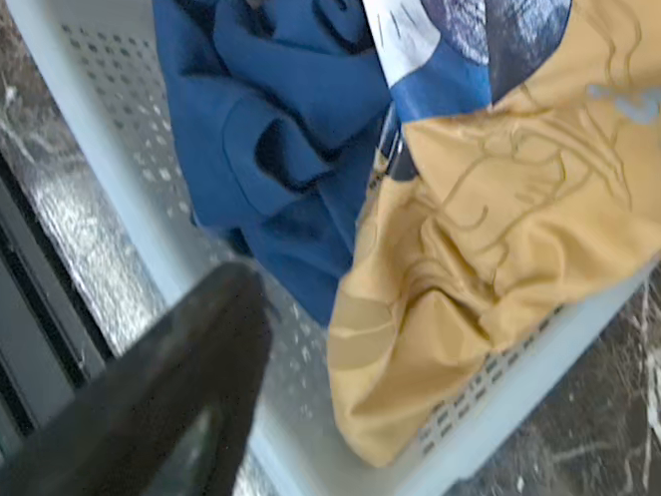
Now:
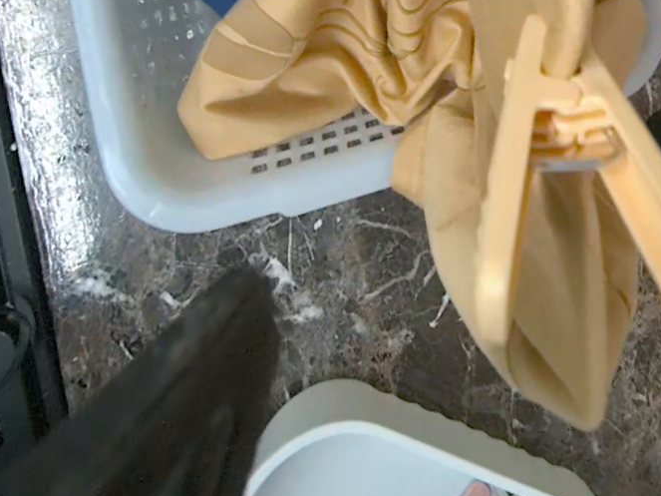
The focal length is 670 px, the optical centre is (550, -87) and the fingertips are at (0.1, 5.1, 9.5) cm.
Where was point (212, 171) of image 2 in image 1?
[390, 474]
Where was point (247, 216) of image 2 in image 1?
out of view
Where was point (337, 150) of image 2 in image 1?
[486, 390]
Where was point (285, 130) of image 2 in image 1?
[435, 401]
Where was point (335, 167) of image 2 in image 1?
[491, 406]
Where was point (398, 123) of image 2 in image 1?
[523, 334]
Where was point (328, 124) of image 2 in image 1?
[472, 376]
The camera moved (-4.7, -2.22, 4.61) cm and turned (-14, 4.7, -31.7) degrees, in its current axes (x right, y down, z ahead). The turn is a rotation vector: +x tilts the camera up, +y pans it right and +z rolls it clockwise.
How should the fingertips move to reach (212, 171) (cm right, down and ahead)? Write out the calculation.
In image 1: (390, 474)
Lens distortion: small, but non-square pixels can throw off triangulation
Depth by eye ≈ 29.8 cm
Right of the camera ≈ -15.1 cm
Down from the camera ≈ 10.7 cm
From the fingertips = (right, down, depth) - fingertips = (-15.1, 10.7, 29.8) - (0.1, 5.1, 9.5) = (-15.2, 5.6, 20.3) cm
Is that point where the fingertips would close? no
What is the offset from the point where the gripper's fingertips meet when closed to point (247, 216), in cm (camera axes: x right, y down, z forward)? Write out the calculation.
In image 1: out of view, so can't triangulate
Depth by eye ≈ 28.4 cm
Right of the camera ≈ -12.9 cm
Down from the camera ≈ 12.0 cm
From the fingertips = (right, down, depth) - fingertips = (-12.9, 12.0, 28.4) - (0.1, 5.1, 9.5) = (-13.0, 6.9, 18.9) cm
Is that point where the fingertips would close? no
